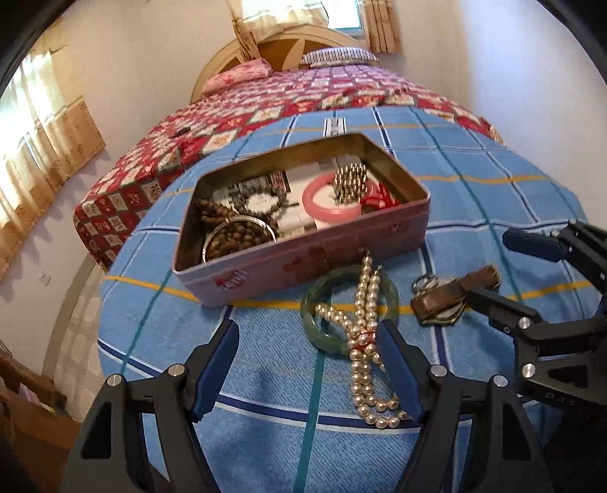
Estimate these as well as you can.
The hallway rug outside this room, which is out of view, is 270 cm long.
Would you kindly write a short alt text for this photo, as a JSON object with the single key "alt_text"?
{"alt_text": "Jewellery in and around an open container in a bedroom, with black gripper jaws in the foreground"}

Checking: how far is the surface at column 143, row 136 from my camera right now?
1747 millimetres

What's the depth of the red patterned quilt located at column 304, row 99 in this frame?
524 millimetres

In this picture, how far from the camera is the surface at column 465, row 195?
198 millimetres

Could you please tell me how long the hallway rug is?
The hallway rug is 270 cm long.

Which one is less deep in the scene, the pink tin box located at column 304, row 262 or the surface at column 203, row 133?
The pink tin box located at column 304, row 262

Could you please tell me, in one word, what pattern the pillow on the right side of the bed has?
Striped

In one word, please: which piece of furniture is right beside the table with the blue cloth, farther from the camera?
Bed

